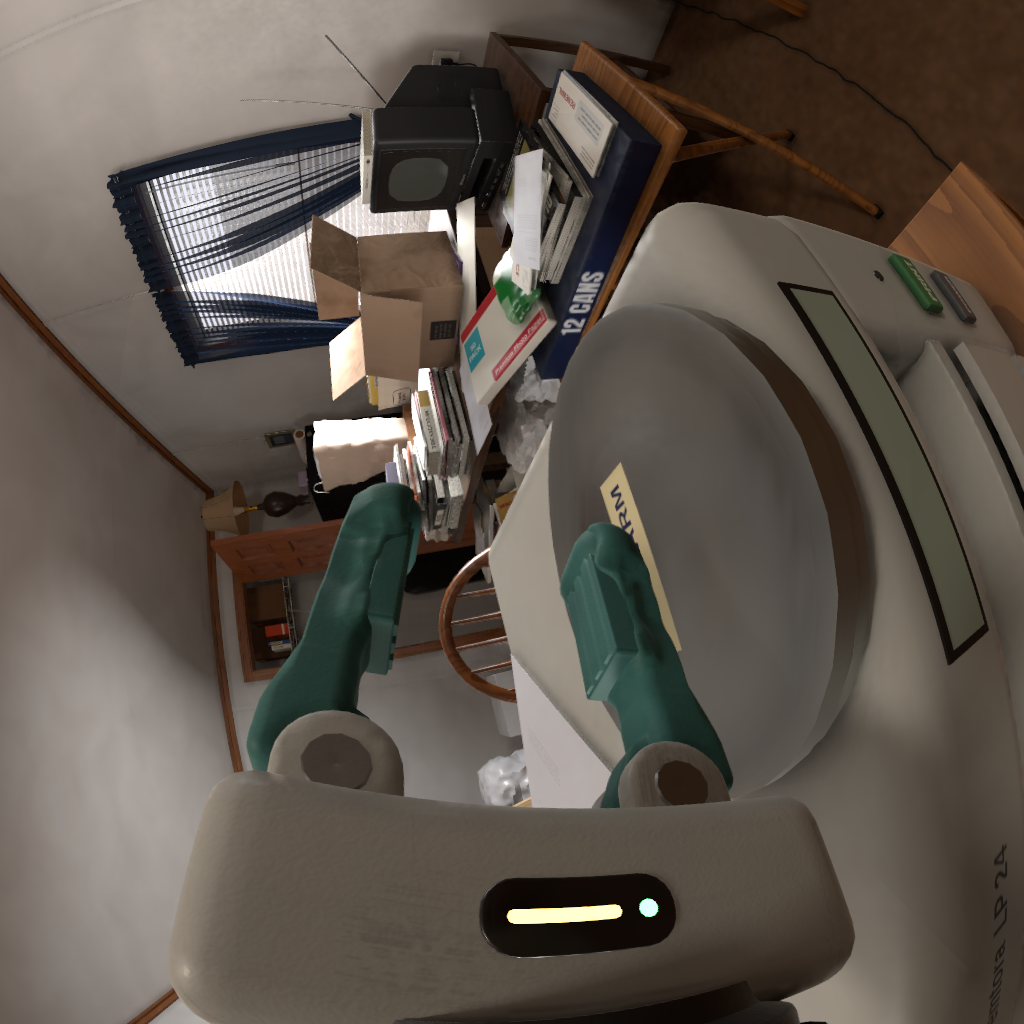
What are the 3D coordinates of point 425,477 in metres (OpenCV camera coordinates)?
(-0.299, -0.119, 1.738)

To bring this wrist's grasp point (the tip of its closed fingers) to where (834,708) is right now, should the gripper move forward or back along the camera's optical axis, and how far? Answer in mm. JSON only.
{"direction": "back", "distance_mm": 20}

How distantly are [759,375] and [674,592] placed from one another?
3.08 inches

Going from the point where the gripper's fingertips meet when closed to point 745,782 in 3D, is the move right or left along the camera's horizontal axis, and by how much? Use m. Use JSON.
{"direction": "right", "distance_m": 0.075}

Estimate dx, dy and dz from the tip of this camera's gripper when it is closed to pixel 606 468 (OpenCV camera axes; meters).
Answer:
(0.041, -0.025, 0.071)

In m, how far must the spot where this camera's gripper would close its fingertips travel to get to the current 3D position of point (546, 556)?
0.210

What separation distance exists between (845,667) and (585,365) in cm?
14.7

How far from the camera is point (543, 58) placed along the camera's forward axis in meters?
1.214

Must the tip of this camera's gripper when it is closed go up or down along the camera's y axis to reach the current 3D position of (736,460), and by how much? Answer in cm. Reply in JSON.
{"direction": "up", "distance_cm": 2.1}

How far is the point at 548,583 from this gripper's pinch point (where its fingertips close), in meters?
0.217

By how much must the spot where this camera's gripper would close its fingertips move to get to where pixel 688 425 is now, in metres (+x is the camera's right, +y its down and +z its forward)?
(0.056, -0.033, 0.018)

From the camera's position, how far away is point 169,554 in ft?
8.396

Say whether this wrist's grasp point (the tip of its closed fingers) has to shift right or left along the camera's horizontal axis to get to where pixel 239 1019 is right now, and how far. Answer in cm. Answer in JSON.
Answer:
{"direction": "left", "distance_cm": 1.7}

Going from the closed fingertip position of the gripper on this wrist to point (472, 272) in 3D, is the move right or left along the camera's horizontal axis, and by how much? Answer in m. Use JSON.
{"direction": "left", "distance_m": 0.095}

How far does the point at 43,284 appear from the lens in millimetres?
1305

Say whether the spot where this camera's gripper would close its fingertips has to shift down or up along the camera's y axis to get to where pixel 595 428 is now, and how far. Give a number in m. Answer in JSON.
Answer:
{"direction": "up", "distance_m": 0.041}

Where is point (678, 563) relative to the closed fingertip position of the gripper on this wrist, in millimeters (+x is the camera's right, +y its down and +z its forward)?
(57, 8, 32)

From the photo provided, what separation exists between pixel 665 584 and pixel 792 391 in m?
0.080

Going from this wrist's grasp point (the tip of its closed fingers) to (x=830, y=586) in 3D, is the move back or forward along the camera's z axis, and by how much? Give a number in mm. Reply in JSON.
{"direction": "back", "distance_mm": 28}

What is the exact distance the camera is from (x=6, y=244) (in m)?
1.051
